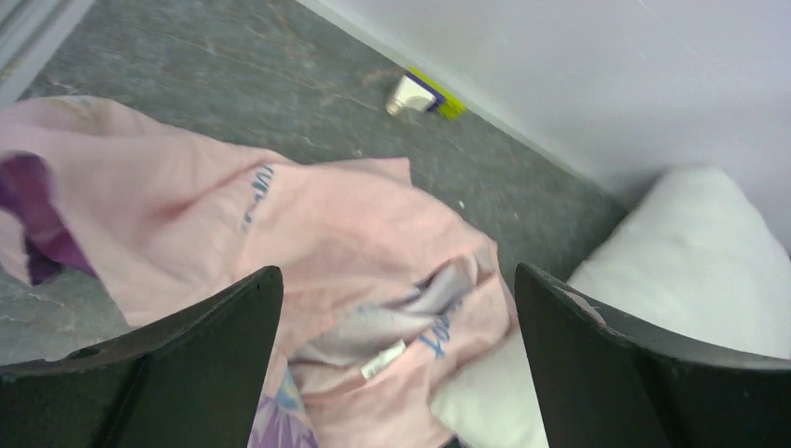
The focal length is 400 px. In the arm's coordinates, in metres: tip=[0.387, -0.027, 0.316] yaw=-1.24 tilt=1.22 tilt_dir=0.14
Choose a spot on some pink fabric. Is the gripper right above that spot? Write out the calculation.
Pink fabric: pixel (187, 209)
Spot straight below the gripper: (264, 321)
Error right in the image: about -0.080 m
Error up in the image: about 0.089 m
Image right, in the arm's axes = (cos(yaw), sin(yaw)) = (cos(-1.24), sin(-1.24)) = (0.325, -0.946)
Image up, in the arm's axes = (-sin(yaw), cos(yaw)) = (0.946, 0.325)
Move = error right * image right + error up * image up = -0.080 * (0.325, -0.946) + 0.089 * (0.946, 0.325) = (0.058, 0.105) m
Goal = tip + move = (0.387, -0.027) + (0.058, 0.105) = (0.445, 0.078) m
Length of the move = sqrt(0.058^2 + 0.105^2) = 0.120 m
Lined up (within 0.02 m)? 0.120 >= 0.02, so no
